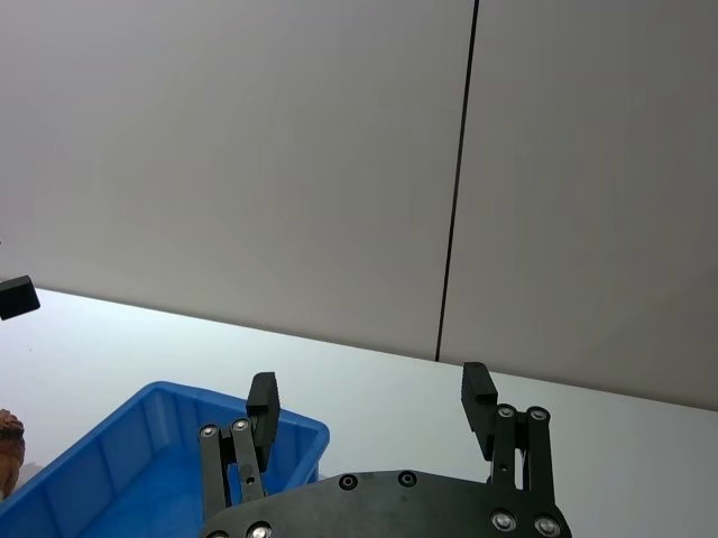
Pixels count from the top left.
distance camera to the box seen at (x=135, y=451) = 37.9 centimetres
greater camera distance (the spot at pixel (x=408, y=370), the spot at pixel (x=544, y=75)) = the spot at pixel (x=408, y=370)
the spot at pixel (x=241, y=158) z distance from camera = 55.1 centimetres
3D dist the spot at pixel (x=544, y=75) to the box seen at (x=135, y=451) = 51.1 centimetres
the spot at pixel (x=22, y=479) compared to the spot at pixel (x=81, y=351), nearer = the spot at pixel (x=22, y=479)
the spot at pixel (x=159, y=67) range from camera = 53.6 centimetres
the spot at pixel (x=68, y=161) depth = 62.0 centimetres
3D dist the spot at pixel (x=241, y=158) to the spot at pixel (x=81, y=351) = 32.3 centimetres
